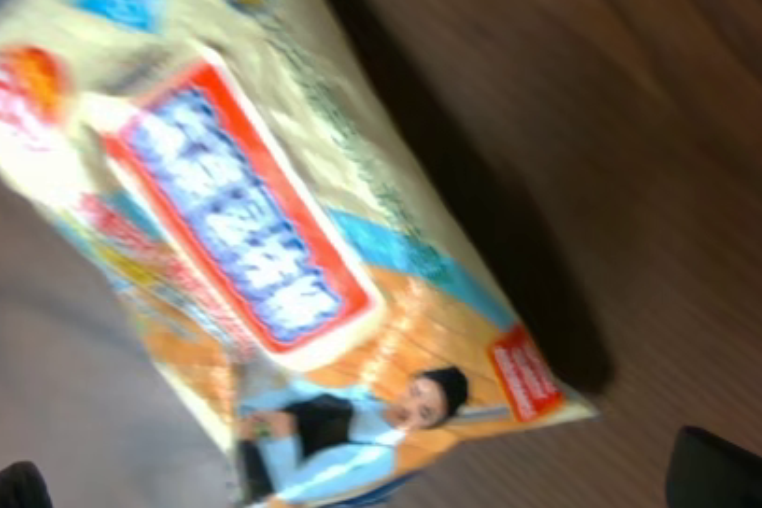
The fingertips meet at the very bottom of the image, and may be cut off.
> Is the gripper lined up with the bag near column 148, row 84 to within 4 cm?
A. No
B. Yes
A
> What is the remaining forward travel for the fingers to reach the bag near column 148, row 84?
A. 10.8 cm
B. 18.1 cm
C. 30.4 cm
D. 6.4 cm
A
